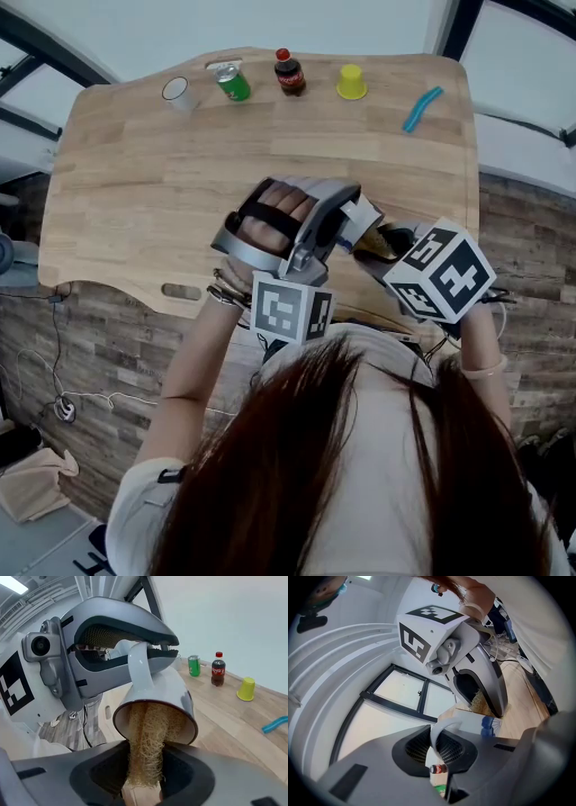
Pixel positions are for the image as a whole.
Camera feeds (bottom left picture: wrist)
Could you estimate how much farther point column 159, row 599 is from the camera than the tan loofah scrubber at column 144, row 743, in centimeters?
98.0cm
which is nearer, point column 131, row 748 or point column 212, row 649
point column 131, row 748
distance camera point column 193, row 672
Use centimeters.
53.5cm
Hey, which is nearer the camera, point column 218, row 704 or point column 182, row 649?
point column 218, row 704
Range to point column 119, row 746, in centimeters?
6.8cm
